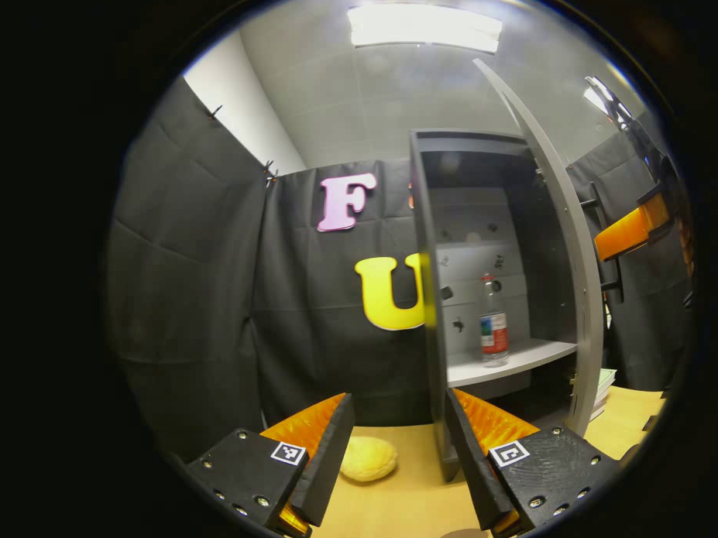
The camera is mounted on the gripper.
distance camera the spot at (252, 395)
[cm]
87.0 cm
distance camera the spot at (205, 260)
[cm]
89.4 cm
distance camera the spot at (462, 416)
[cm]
10.5 cm
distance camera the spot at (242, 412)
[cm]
77.9 cm
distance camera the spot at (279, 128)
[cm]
220.8 cm
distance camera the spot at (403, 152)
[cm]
258.1 cm
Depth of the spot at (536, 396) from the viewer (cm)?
50.5 cm
